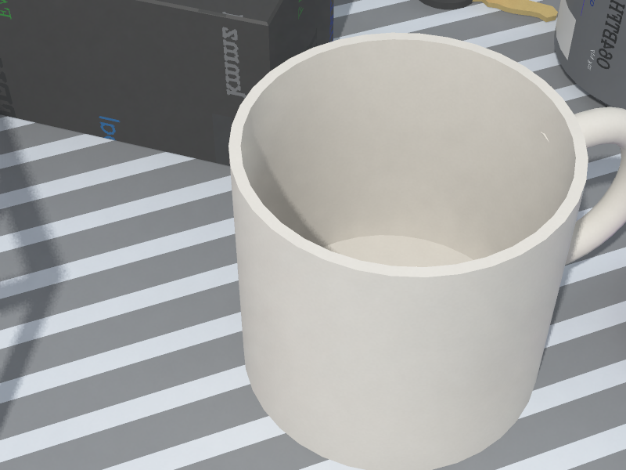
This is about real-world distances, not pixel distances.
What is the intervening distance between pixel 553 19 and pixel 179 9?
0.564ft

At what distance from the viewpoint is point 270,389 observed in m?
0.311

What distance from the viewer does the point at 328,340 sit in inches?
10.77

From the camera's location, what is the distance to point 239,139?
0.918 ft

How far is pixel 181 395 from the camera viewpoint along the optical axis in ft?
1.075

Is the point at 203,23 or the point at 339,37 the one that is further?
the point at 339,37

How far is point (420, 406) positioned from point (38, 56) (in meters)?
0.187

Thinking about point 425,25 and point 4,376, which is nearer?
point 4,376

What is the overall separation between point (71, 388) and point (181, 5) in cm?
12.2

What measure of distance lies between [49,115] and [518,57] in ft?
0.588

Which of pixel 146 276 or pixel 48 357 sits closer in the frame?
pixel 48 357

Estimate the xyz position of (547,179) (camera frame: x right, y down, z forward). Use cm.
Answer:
(6.4, -1.5, 30.4)

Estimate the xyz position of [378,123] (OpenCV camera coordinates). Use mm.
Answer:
(19, -33, 330)

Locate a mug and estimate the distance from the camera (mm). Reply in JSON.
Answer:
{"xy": [412, 196], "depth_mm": 351}

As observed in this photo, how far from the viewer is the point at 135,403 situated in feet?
1.069

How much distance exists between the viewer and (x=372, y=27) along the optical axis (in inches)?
17.64

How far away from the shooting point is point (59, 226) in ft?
1.225

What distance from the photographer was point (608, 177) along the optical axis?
1.278ft
